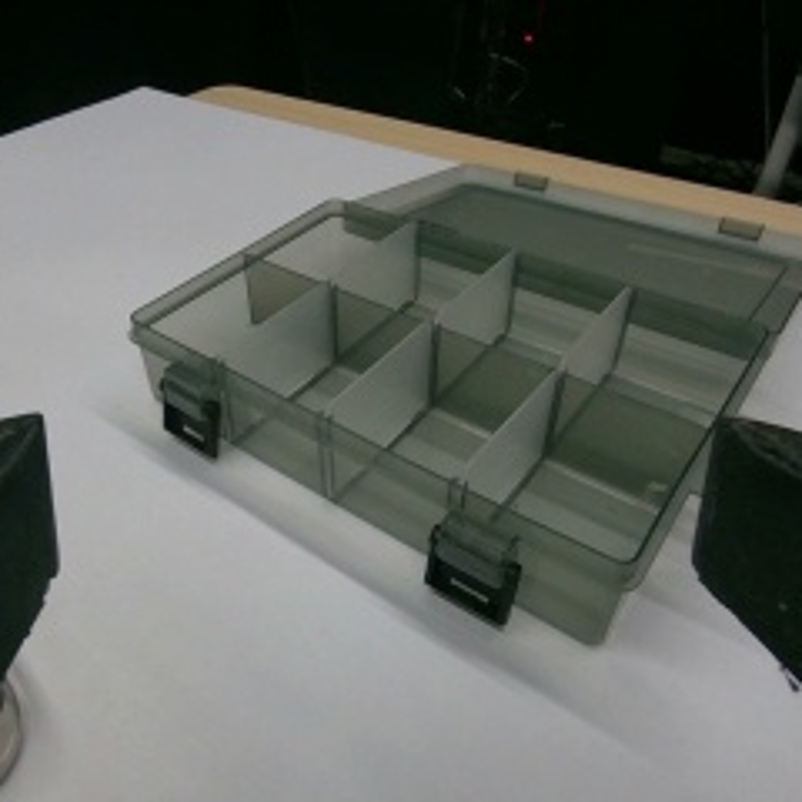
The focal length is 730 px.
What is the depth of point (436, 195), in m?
0.418
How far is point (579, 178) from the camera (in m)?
0.475
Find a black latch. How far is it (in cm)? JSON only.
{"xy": [476, 573], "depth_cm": 20.5}
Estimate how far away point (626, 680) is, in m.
0.200
